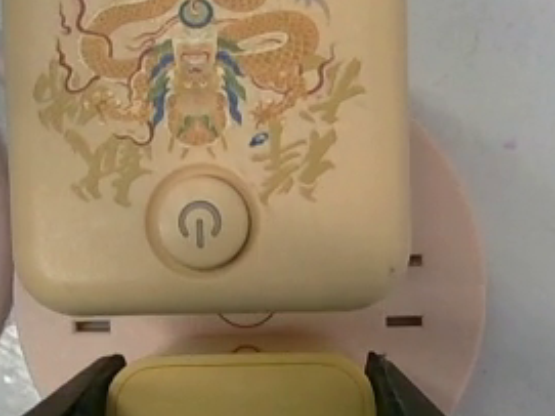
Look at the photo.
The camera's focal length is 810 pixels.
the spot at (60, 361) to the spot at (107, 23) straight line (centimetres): 8.9
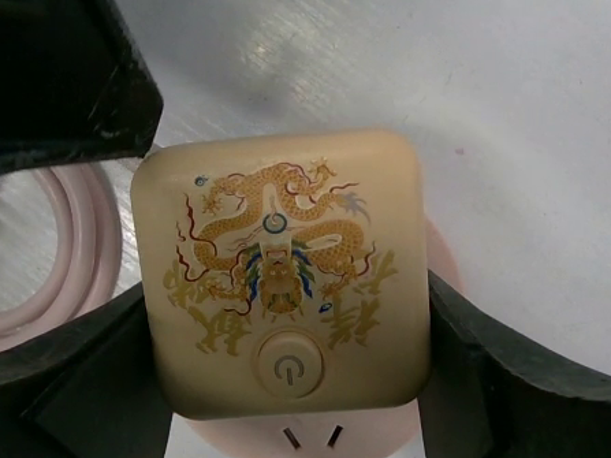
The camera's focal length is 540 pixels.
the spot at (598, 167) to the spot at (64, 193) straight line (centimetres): 19.0
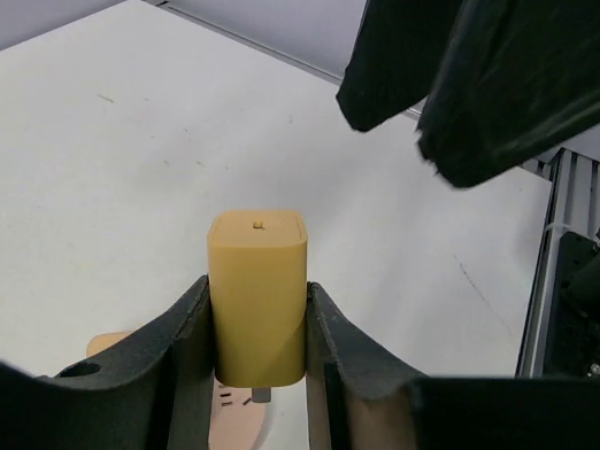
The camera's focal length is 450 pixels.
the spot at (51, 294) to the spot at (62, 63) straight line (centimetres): 35.9
